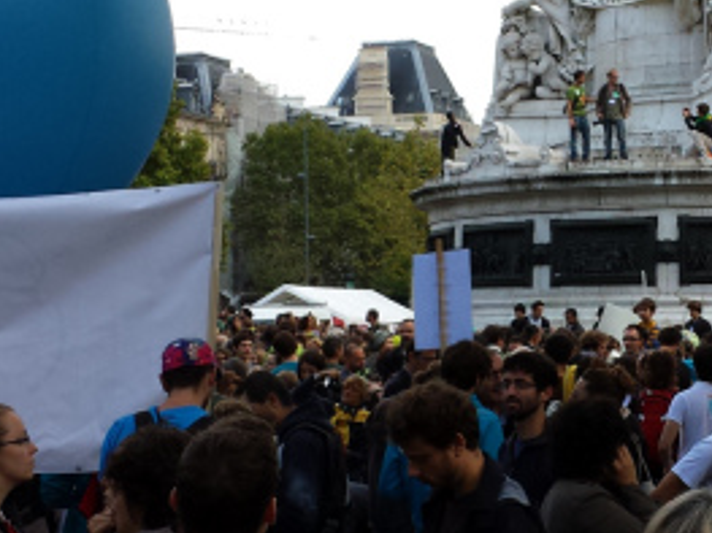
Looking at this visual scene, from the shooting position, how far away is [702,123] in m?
26.5

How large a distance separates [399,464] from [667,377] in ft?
8.05

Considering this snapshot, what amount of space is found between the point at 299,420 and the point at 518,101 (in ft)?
76.6

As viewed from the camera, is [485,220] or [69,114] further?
[485,220]

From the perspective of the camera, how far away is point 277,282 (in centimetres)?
8053

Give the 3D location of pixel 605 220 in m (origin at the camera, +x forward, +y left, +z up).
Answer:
(27.41, -3.80, 0.71)

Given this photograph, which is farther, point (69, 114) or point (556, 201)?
point (556, 201)

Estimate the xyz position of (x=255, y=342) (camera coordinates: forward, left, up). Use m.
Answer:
(20.24, 1.09, -0.84)

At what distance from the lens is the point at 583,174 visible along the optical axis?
27360 mm

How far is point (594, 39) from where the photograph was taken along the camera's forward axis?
102 feet

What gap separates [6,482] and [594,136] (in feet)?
81.5

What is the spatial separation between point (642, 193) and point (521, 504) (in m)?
22.1

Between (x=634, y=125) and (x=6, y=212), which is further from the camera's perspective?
(x=634, y=125)

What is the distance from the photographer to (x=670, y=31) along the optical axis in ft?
98.2

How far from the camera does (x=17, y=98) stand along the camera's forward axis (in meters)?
8.04

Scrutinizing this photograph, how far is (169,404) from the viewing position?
288 inches

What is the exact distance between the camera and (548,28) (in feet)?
103

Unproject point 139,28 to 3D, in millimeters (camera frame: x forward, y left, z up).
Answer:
(8610, 1000, 1112)

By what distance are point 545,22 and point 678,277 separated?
21.5ft

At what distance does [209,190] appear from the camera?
7652 millimetres

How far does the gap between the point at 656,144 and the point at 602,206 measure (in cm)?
198
